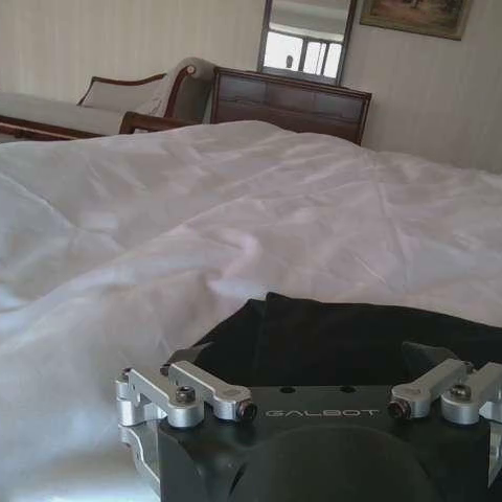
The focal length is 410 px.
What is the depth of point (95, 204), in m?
0.383
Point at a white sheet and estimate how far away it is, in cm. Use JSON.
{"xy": [100, 251], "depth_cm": 32.1}
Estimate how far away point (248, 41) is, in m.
3.319
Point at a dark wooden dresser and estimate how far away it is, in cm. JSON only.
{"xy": [296, 105], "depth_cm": 300.7}
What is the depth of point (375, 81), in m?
3.325
